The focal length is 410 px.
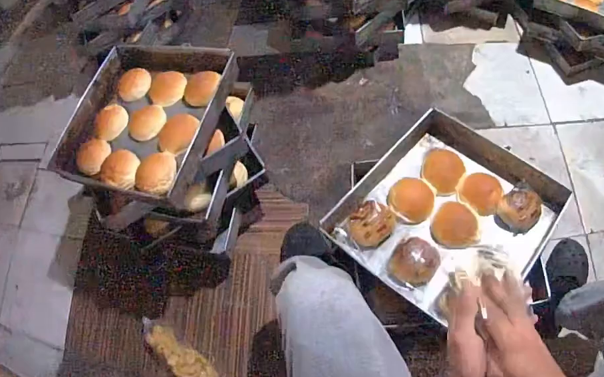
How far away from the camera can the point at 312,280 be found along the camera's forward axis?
53.6cm

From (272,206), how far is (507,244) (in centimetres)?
66.8

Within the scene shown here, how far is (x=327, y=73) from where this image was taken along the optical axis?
53.30 inches

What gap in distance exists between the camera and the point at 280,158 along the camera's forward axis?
1288 mm

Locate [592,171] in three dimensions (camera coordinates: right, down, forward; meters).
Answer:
(0.865, -0.018, 1.010)

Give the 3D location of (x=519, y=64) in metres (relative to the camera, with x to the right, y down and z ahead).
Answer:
(0.769, -0.427, 1.256)

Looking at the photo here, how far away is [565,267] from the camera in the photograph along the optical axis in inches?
33.21

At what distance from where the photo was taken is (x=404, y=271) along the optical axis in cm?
79.9

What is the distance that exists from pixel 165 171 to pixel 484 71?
107.5 cm

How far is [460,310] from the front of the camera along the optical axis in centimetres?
42.8

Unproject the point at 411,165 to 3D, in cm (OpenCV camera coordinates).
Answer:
(25.7, -5.2, 94.4)

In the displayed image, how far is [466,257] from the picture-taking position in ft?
1.586

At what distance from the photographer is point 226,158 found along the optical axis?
99.8cm

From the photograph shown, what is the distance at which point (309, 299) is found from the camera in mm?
509

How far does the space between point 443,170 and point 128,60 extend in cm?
87.1
